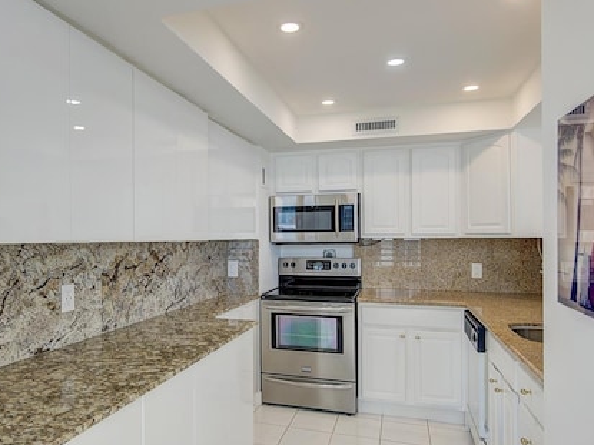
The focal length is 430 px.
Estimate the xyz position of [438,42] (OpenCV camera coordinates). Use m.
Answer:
(0.72, -0.92, 2.35)

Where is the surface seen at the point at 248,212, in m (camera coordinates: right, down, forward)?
(-0.39, -0.08, 3.37)

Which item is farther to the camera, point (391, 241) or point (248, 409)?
point (391, 241)

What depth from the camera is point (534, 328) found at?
256cm

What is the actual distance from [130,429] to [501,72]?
2.82 metres

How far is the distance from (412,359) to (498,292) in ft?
3.45

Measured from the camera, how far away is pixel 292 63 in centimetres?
255

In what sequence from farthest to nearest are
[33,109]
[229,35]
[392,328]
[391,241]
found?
[391,241]
[392,328]
[229,35]
[33,109]

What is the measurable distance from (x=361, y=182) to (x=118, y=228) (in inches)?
97.0

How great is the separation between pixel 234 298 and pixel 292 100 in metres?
1.57

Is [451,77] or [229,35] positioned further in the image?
[451,77]

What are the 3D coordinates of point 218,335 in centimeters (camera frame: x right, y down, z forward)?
(-39, 56, 204)

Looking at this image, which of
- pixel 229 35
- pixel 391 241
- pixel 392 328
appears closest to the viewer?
pixel 229 35

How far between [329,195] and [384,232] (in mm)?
559

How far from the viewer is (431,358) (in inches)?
128

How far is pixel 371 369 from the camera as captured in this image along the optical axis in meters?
3.34

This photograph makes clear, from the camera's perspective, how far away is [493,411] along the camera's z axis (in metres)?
2.35

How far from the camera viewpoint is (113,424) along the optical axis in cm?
119

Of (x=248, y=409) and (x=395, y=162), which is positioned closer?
(x=248, y=409)

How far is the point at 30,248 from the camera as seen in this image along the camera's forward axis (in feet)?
5.34

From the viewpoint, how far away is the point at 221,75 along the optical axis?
6.90 feet

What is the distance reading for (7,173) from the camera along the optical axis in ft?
3.89

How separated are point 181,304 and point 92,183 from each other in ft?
4.74
